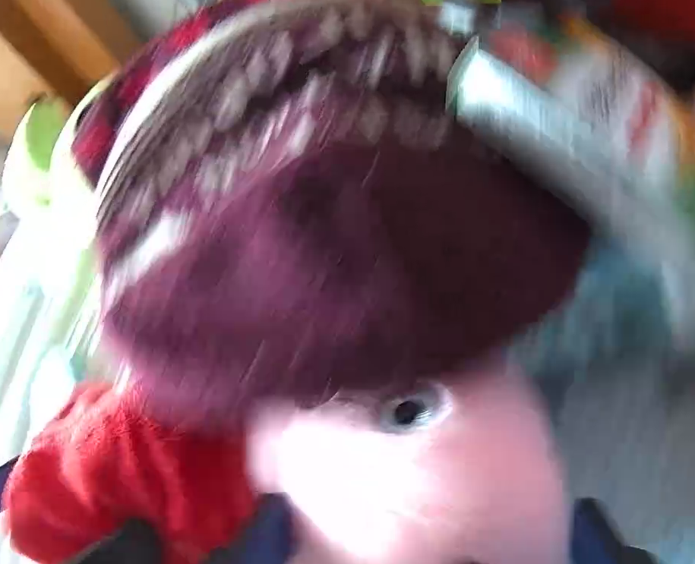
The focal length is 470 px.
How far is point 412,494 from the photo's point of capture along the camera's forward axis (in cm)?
9.1

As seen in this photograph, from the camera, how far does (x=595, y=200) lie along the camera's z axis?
0.11 meters

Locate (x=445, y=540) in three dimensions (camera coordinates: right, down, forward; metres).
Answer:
(0.020, 0.054, 0.087)

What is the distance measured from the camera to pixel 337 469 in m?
0.10

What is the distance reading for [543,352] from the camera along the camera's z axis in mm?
155

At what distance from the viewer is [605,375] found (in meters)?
0.14

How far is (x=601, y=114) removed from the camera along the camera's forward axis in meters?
0.11

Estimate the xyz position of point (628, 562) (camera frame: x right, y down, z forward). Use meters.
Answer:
(0.054, 0.053, 0.067)

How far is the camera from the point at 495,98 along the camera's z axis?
0.352ft

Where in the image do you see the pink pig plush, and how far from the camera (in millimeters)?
(418, 506), 90 millimeters

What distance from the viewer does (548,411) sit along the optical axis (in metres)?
0.14

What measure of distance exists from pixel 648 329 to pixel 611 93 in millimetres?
86

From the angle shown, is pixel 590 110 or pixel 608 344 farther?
pixel 608 344

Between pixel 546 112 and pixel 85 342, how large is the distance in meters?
0.29

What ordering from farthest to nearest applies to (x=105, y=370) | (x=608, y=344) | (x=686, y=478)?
1. (x=105, y=370)
2. (x=608, y=344)
3. (x=686, y=478)

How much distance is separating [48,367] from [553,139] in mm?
333

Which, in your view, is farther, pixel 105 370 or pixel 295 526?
pixel 105 370

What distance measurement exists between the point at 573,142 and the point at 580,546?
0.10 metres
